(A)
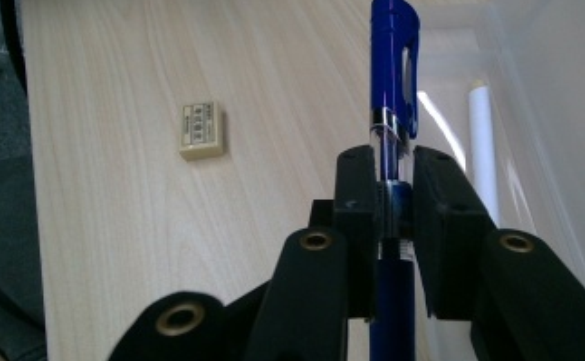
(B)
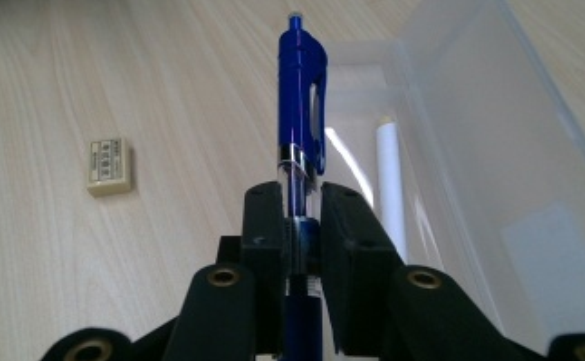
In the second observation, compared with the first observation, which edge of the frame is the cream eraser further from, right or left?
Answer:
right
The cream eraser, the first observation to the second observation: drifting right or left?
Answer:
left
